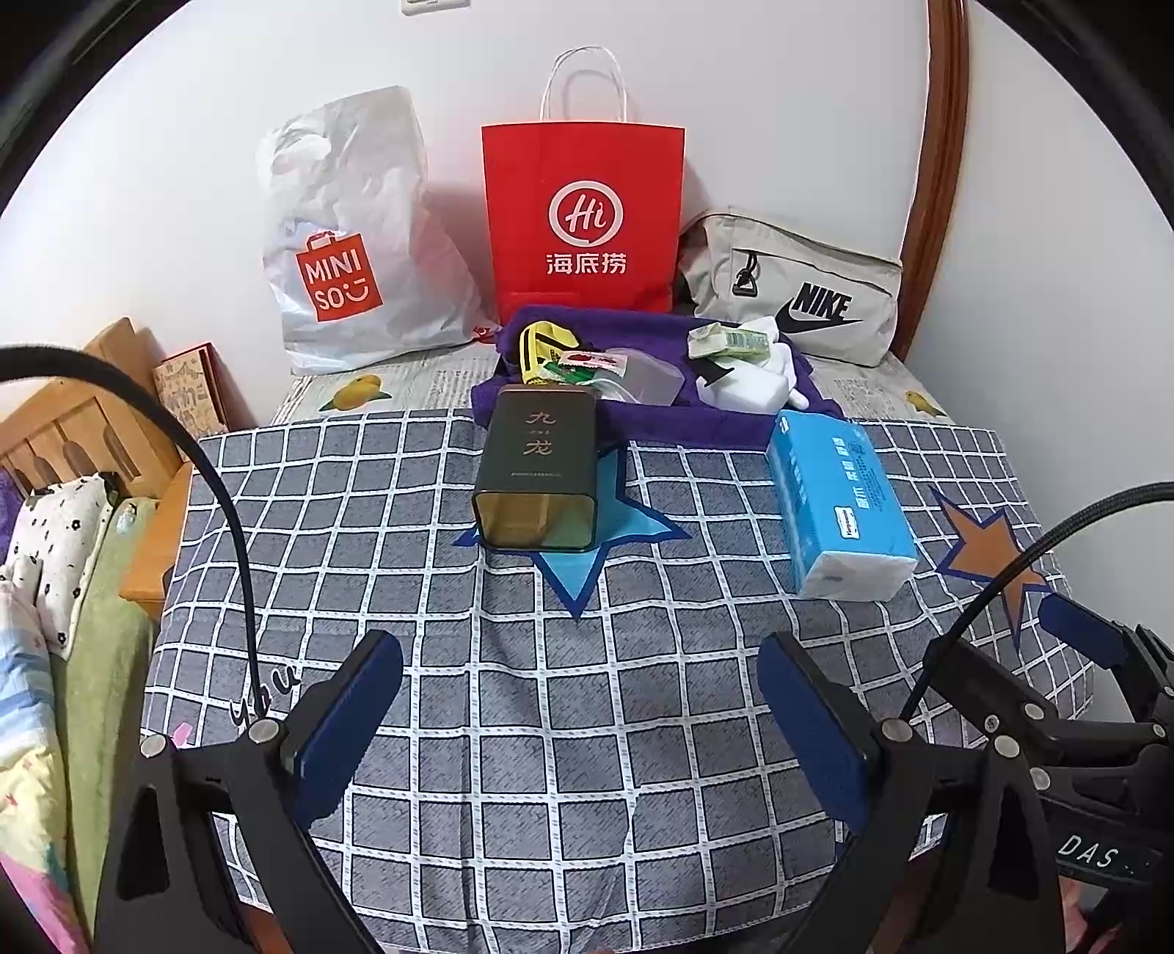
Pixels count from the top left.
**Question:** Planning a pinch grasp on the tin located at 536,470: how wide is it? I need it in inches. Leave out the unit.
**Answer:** 3.1

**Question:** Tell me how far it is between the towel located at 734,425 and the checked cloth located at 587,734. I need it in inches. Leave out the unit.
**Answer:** 11.2

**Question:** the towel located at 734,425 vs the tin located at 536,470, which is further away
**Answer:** towel

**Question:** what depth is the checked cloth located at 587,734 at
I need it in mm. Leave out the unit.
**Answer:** 236

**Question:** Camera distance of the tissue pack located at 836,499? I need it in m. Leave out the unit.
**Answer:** 0.282

